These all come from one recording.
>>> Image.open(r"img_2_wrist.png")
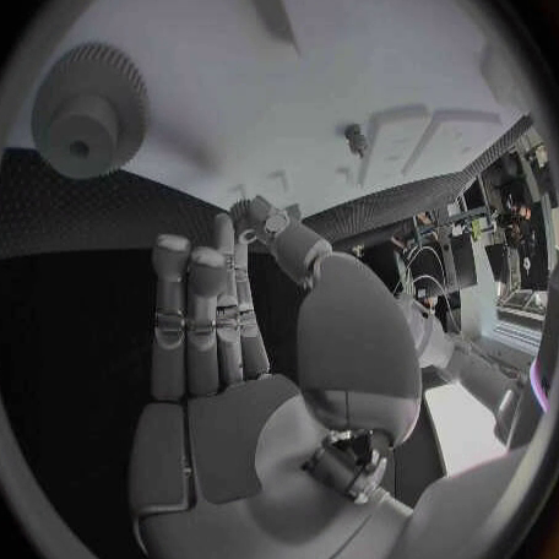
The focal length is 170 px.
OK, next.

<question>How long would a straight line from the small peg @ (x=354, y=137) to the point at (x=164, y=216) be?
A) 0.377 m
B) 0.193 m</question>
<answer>B) 0.193 m</answer>
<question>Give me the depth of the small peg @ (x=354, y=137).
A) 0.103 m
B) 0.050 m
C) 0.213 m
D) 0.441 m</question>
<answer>A) 0.103 m</answer>
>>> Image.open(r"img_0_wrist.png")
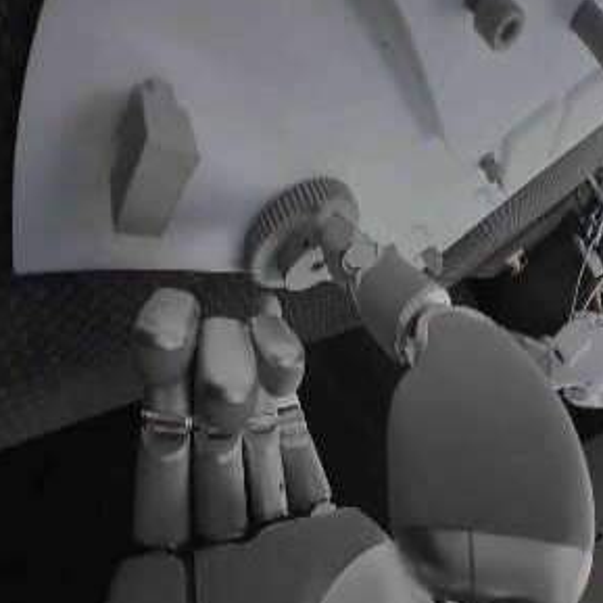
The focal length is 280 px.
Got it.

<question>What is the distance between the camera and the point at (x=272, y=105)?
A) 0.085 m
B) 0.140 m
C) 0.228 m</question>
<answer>A) 0.085 m</answer>
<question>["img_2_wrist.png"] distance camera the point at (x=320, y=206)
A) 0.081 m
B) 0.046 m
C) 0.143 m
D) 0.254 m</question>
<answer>D) 0.254 m</answer>
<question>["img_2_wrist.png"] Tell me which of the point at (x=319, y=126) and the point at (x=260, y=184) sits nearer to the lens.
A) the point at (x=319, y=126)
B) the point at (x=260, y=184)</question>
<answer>A) the point at (x=319, y=126)</answer>
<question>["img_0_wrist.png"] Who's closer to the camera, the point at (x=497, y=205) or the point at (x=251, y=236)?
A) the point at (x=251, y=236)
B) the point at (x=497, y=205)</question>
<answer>A) the point at (x=251, y=236)</answer>
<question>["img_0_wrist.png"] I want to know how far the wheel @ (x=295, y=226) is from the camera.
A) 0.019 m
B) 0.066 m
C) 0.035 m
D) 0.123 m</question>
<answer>D) 0.123 m</answer>
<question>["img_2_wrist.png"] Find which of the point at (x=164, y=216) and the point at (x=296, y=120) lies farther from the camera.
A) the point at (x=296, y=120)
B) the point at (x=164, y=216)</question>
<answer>B) the point at (x=164, y=216)</answer>
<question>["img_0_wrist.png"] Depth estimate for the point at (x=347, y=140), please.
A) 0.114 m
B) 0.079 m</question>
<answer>A) 0.114 m</answer>
